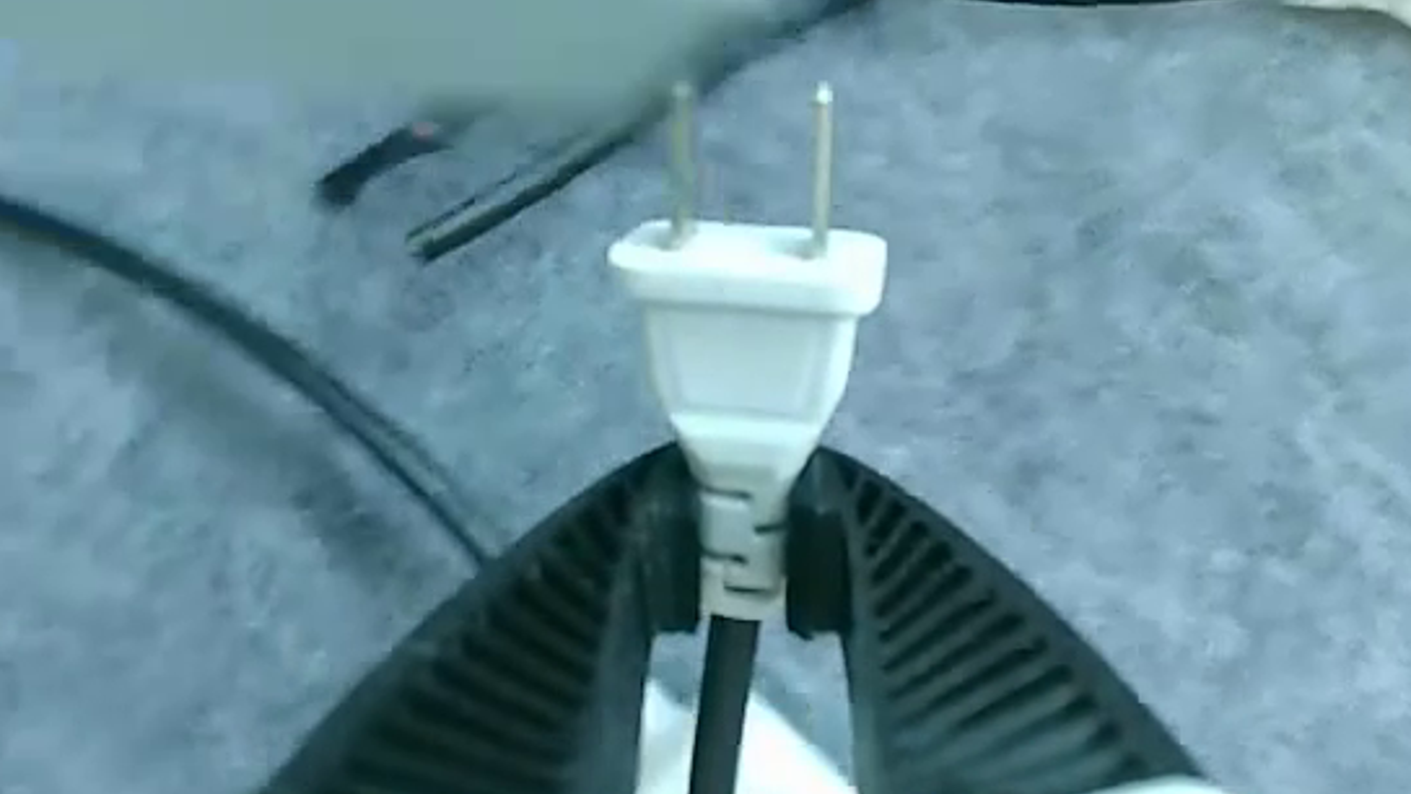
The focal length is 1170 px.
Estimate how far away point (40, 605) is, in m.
0.161
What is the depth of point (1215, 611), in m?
0.171
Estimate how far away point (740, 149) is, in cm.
18.2
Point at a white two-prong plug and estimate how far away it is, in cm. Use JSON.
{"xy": [750, 310], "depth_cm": 10.1}
